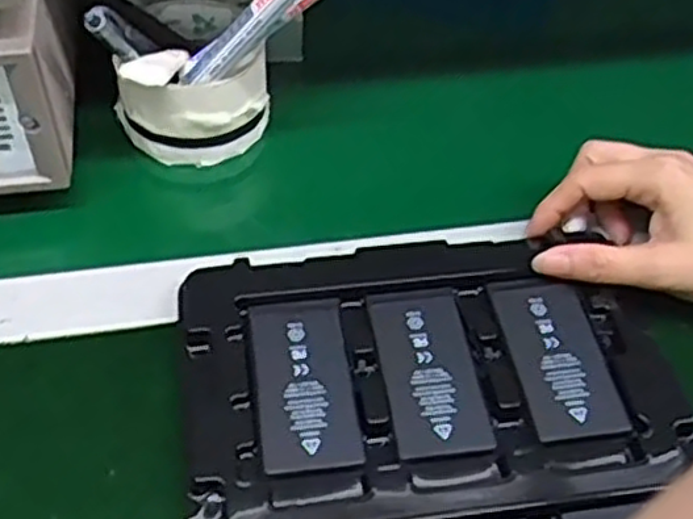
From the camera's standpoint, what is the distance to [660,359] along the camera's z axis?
1.347 feet

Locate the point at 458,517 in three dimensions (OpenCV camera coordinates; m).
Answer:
(0.045, 0.104, 0.355)

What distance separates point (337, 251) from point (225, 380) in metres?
0.095

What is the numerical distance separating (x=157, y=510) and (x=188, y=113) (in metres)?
0.211

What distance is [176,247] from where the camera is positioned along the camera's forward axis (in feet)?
1.720

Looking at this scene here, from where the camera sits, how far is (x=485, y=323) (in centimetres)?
41.5

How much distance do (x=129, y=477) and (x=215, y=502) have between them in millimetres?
42

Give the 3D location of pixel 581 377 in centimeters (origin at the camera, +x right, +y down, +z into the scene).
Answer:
(10.6, 5.3, 39.6)

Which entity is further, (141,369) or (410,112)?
(410,112)

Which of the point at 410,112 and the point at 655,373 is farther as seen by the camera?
the point at 410,112

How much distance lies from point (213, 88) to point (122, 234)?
11.3 centimetres

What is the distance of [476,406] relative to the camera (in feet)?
1.261

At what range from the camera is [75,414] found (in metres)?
0.390

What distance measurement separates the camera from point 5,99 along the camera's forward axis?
414 mm

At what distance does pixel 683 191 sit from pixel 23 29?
315mm

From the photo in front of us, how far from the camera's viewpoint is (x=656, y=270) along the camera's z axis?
41.2cm

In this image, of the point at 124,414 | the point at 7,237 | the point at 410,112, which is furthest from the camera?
the point at 410,112

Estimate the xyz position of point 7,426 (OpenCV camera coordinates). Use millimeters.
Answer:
(-150, 74, 385)

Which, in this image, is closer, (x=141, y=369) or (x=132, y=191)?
(x=141, y=369)

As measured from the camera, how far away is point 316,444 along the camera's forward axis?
37.1 cm

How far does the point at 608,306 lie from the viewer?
1.389 ft

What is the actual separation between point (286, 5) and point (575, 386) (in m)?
0.222

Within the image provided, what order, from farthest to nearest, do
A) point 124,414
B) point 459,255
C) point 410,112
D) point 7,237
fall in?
1. point 410,112
2. point 7,237
3. point 459,255
4. point 124,414
